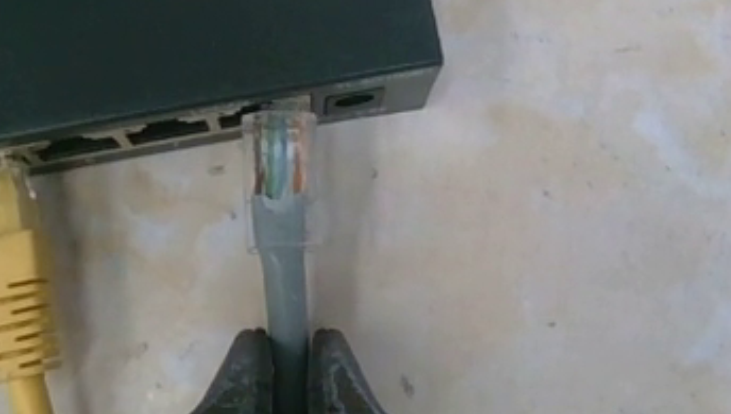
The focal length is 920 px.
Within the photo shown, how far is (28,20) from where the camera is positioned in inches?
5.24

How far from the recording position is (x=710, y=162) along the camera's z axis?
0.16 meters

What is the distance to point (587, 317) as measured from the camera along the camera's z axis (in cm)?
15.7

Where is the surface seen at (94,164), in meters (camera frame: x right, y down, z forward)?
(-0.046, -0.007, 0.155)

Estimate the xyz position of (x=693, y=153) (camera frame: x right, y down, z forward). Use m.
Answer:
(0.057, -0.009, 0.163)

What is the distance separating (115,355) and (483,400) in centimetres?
6.1

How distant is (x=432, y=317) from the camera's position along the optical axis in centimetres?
15.5

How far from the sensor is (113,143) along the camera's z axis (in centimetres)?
14.5

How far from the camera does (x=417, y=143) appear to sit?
0.16 metres

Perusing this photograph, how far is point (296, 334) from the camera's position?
0.449 feet

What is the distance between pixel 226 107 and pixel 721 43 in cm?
9.1

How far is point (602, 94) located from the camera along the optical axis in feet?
0.54

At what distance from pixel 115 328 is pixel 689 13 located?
11.5cm

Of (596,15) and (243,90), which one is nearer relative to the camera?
(243,90)

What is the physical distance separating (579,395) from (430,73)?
60 mm

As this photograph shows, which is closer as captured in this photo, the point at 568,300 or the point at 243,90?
the point at 243,90

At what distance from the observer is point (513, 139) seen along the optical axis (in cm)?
16.1

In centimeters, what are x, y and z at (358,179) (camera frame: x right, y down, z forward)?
(-0.1, -0.5, 15.8)

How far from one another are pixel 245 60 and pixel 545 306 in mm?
65

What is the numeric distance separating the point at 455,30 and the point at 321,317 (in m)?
0.06
